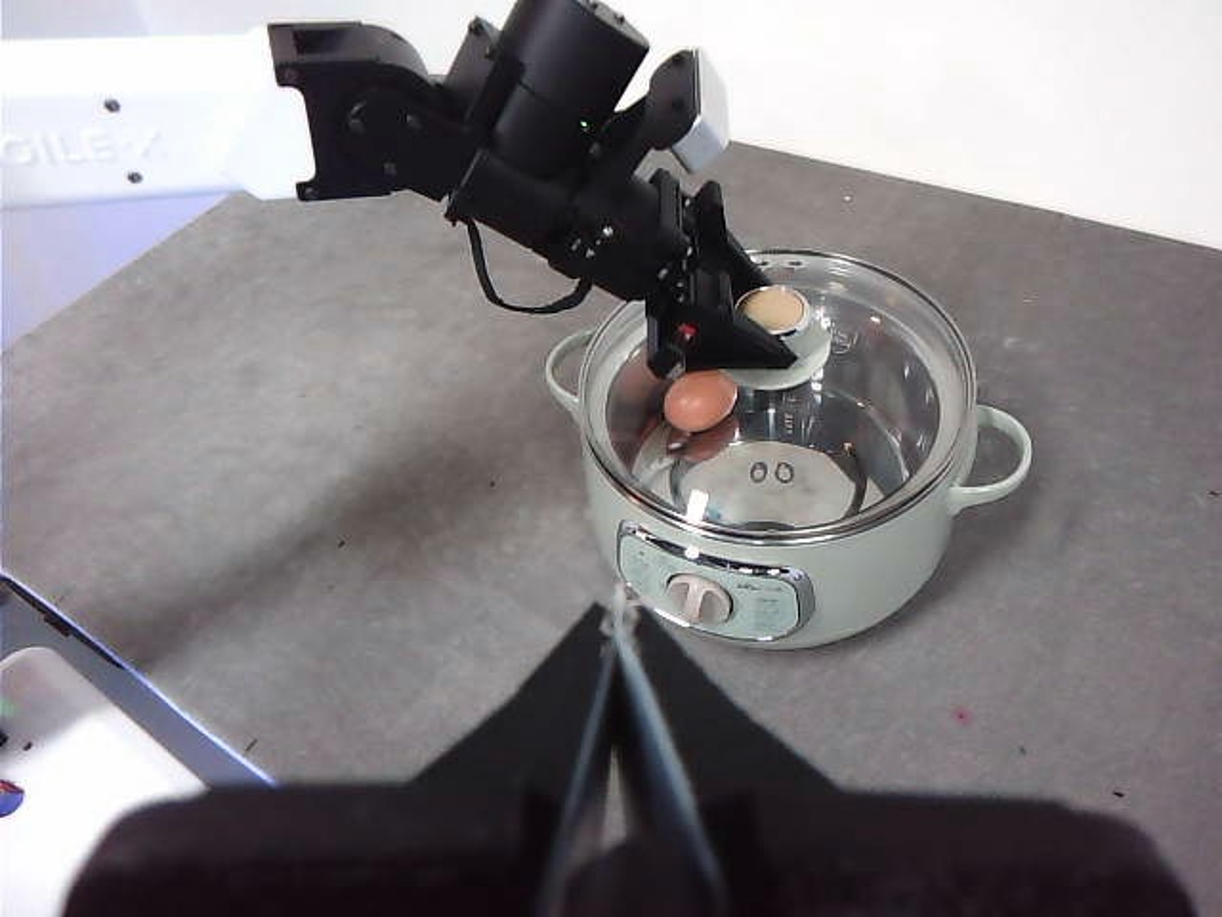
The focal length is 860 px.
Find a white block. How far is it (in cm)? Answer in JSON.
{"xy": [75, 763], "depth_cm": 56.4}
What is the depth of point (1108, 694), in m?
0.517
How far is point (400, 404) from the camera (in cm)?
74.7
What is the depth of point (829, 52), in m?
0.830
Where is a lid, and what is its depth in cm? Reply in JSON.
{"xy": [860, 404], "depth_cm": 60.5}
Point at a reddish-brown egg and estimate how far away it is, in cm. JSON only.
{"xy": [701, 398], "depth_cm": 59.8}
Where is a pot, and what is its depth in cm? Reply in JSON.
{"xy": [860, 554], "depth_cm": 47.2}
